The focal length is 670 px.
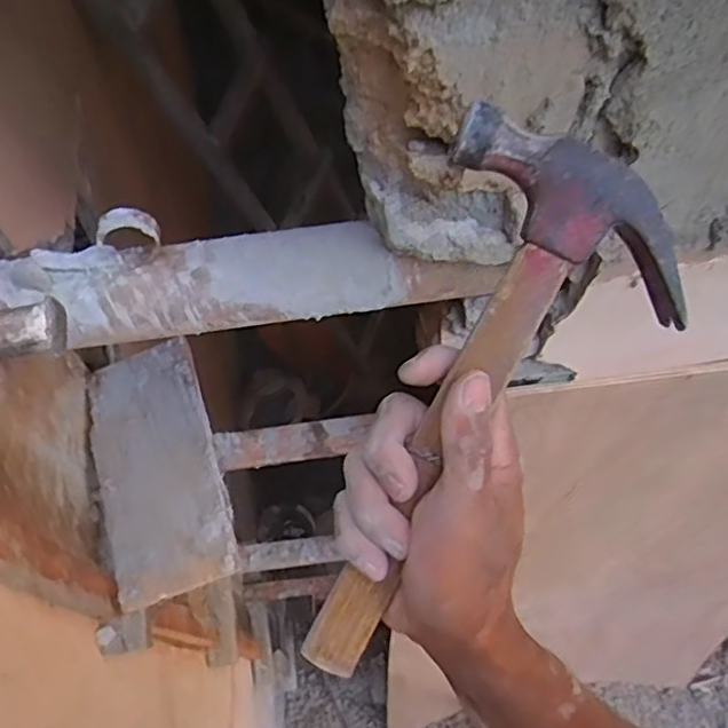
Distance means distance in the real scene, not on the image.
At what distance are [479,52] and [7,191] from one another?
0.80m

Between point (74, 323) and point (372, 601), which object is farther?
point (74, 323)

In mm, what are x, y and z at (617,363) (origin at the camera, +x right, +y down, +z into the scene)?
(293, -1, 769)

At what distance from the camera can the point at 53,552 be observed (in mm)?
756

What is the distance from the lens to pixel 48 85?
3.741ft

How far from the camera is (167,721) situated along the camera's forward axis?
3.900ft

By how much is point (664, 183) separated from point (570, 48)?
0.13m

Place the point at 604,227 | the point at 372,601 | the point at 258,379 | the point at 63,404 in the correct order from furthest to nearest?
1. the point at 258,379
2. the point at 63,404
3. the point at 372,601
4. the point at 604,227

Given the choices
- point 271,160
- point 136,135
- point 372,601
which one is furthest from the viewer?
point 271,160

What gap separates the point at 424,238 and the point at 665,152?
6.51 inches

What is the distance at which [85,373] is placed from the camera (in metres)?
1.06

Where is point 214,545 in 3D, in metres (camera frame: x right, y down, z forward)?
(-0.205, 0.249, 0.913)

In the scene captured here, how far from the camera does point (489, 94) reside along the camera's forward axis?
0.38 meters

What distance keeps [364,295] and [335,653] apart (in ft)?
0.94

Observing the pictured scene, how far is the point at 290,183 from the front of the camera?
228.8 centimetres

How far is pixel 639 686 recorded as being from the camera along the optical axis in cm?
250.0

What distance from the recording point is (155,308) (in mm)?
518

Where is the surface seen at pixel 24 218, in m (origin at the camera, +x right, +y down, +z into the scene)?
(-0.484, -0.208, 0.949)

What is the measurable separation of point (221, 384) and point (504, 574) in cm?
258.5

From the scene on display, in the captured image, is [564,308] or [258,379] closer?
[564,308]

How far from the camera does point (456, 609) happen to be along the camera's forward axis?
0.29 meters

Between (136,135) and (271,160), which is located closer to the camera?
(136,135)

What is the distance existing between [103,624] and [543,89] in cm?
90.4
